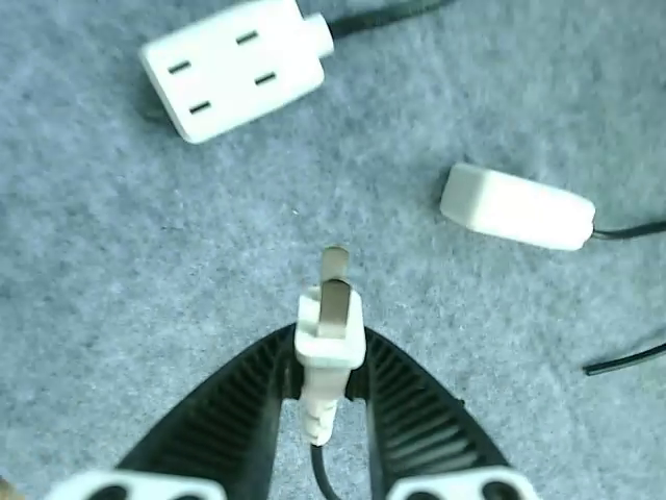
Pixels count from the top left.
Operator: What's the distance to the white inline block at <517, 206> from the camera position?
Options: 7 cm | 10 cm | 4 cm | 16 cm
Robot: 16 cm
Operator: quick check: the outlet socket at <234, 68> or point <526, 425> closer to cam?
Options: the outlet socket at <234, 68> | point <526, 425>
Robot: the outlet socket at <234, 68>
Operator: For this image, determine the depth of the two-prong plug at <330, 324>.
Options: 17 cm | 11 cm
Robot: 11 cm
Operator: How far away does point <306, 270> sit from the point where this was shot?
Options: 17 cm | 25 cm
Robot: 17 cm
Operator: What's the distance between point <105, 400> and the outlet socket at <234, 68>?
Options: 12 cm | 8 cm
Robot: 12 cm
